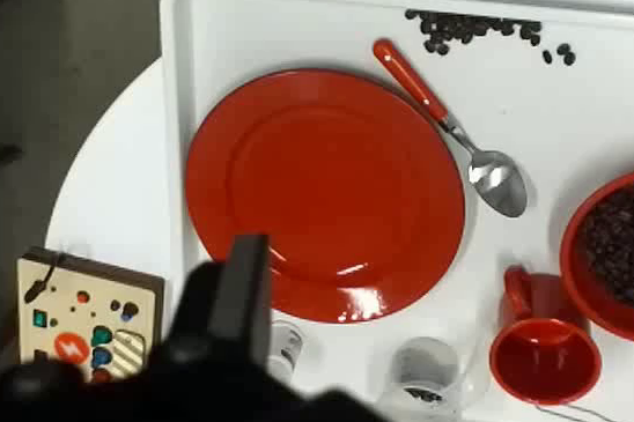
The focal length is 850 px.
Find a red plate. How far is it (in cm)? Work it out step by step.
Position in the image: (323, 171)
Opposite edges: (219, 103), (434, 283)
Apparent size = sqrt((434 - 219)^2 + (283 - 103)^2) = 280 px
Real size ≈ 25.3 cm
Distance from the camera = focal length * real size / apparent size = 850 * 25.3 / 280 = 76.8 cm
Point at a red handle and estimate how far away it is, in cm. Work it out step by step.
Position in the image: (385, 52)
Opposite edges: (377, 42), (444, 118)
Apparent size = sqrt((444 - 377)^2 + (118 - 42)^2) = 101 px
Real size ≈ 8.7 cm
Distance from the camera = focal length * real size / apparent size = 850 * 8.7 / 101 = 73.2 cm
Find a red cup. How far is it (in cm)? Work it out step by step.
Position in the image: (545, 353)
Opposite edges: (537, 404), (560, 281)
Apparent size = sqrt((560 - 537)^2 + (404 - 281)^2) = 125 px
Real size ≈ 10.8 cm
Distance from the camera = focal length * real size / apparent size = 850 * 10.8 / 125 = 73.4 cm
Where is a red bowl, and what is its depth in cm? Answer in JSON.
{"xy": [617, 316], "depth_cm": 72.1}
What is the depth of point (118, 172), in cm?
81.1
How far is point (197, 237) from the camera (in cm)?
82.6
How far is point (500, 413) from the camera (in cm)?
83.5
